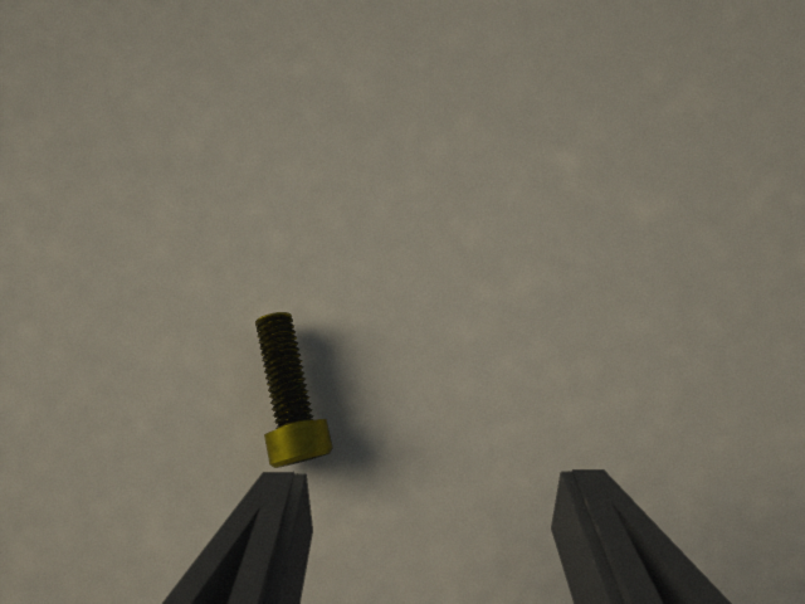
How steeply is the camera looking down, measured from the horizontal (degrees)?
72
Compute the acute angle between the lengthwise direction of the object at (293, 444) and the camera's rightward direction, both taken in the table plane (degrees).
75
